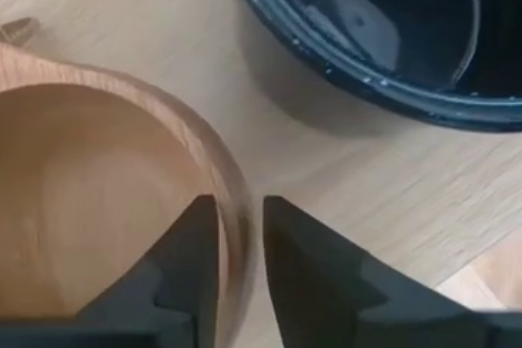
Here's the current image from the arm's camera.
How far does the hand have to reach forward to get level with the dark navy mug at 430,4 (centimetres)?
That'd be 8 centimetres.
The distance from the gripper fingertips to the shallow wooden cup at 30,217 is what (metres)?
roughly 0.07 metres
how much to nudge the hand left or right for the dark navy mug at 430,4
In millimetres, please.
Looks like 76 millimetres to the right.
